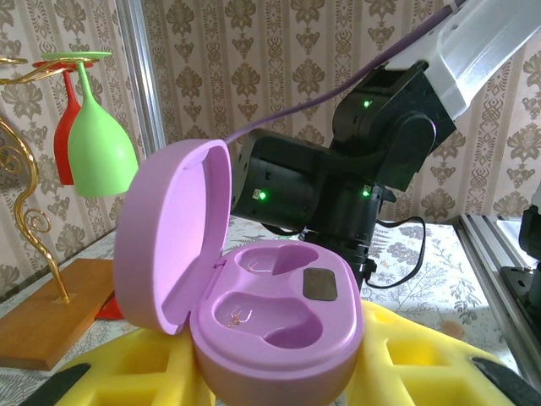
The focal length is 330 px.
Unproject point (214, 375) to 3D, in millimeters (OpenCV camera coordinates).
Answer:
(-12, 34, 65)

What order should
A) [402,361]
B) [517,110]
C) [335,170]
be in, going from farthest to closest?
[517,110], [335,170], [402,361]

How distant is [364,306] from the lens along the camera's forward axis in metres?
0.082

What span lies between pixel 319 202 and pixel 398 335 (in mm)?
202

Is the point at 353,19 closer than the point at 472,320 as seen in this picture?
No

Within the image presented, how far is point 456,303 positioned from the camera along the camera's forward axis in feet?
1.489

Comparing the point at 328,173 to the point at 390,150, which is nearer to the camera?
the point at 390,150

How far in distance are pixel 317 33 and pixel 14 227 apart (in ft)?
2.136

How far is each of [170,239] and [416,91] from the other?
214mm

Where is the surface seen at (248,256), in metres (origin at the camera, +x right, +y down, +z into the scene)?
(-0.007, 0.016, 0.100)

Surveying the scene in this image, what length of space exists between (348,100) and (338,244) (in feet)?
0.393

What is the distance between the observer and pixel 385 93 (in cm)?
24.0

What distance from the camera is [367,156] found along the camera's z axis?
0.242 m

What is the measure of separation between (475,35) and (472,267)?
0.421 meters

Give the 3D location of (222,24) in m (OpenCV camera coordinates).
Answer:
(-0.108, -0.382, 0.700)

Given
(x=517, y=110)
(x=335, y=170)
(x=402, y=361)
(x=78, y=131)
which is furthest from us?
(x=517, y=110)

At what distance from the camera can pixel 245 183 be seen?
0.751ft

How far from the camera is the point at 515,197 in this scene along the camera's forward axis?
0.663 m

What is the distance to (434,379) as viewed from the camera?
56 mm

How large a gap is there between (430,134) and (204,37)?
2.106ft

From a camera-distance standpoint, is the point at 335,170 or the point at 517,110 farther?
the point at 517,110

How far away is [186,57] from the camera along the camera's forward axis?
0.749 meters

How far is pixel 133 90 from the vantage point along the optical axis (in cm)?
77.8
